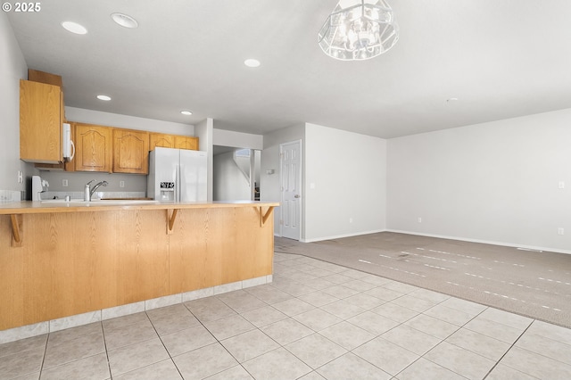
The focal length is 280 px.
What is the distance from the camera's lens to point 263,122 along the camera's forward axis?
5980 millimetres

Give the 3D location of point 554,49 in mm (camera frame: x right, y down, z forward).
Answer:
(2783, -1454, 2861)

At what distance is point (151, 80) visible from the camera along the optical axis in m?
3.71

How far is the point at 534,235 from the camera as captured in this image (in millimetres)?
5344

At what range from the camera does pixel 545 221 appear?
521 cm

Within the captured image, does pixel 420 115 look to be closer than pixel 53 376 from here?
No

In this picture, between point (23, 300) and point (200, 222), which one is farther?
point (200, 222)

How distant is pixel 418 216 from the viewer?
23.4 feet

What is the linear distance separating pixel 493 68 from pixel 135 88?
4703mm

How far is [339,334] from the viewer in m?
2.08

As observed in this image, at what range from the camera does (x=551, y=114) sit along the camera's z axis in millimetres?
5121

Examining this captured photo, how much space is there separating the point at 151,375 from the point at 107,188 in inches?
183

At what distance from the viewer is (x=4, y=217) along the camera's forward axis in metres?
1.89

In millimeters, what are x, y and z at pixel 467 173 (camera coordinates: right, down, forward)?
(4086, -371, 6223)

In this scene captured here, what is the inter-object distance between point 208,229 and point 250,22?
1.99m

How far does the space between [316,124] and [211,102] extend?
2475 millimetres

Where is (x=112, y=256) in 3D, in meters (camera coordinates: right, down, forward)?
(-1.44, 0.55, 2.31)

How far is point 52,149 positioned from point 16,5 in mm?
1359

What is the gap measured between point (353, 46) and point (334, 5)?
0.35 meters

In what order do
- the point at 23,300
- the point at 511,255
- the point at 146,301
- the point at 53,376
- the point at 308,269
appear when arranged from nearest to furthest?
1. the point at 53,376
2. the point at 23,300
3. the point at 146,301
4. the point at 308,269
5. the point at 511,255

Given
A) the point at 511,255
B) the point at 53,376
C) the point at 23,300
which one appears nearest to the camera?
the point at 53,376

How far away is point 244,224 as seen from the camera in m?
3.11

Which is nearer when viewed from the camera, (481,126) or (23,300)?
(23,300)
